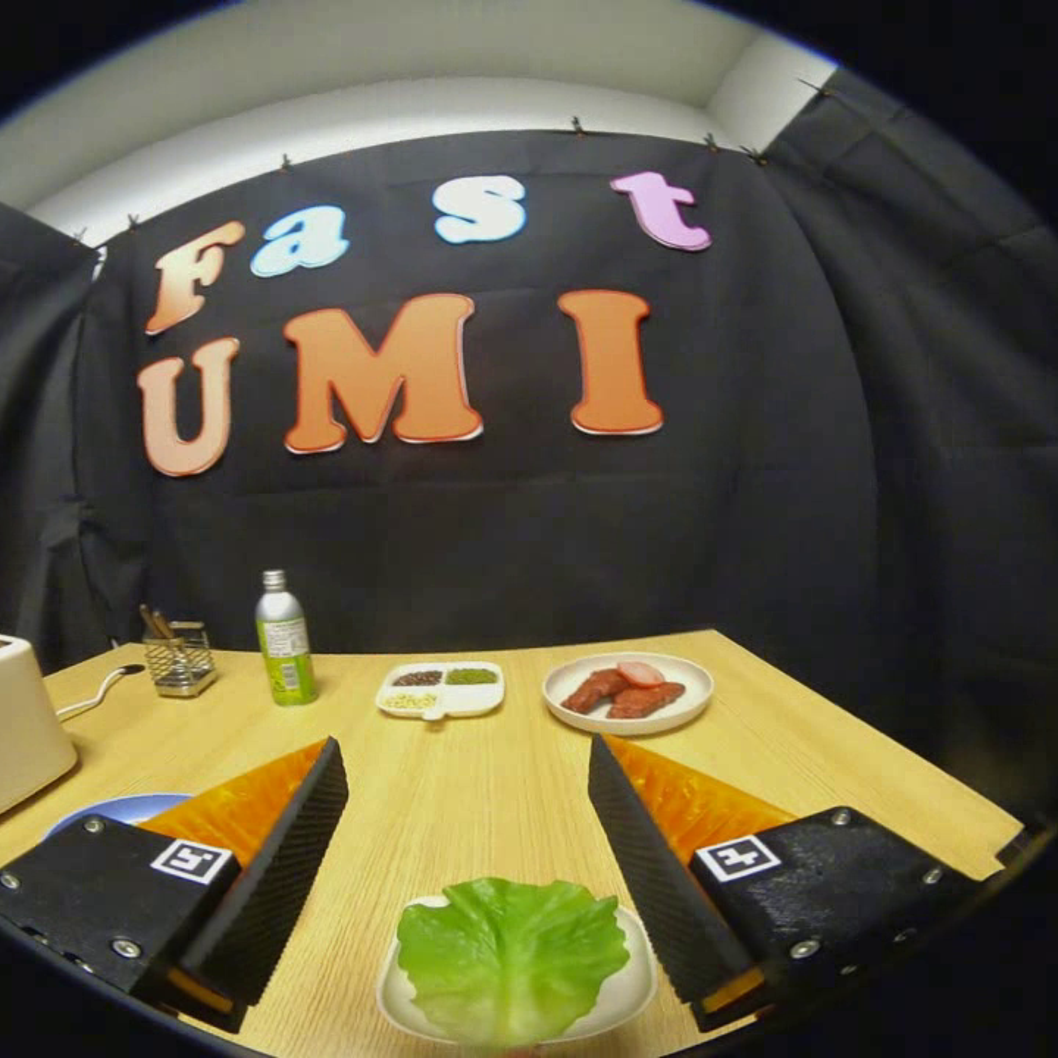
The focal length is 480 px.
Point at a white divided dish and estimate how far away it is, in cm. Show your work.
Location: (441, 688)
Endpoints: (376, 694), (504, 689)
Size in the image = √((504 − 376)² + (694 − 689)²) = 128 px
True size ≈ 16.9 cm
Distance = focal length × true size / size in the image = 480 × 16.9 / 128 = 63.4 cm
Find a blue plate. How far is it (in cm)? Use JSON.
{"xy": [128, 808], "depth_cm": 27.9}
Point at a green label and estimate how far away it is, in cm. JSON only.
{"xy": [284, 639], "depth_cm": 57.4}
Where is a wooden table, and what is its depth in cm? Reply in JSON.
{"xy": [459, 801], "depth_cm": 37.0}
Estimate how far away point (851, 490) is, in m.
0.692
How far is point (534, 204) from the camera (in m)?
0.715
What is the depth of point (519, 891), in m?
0.237
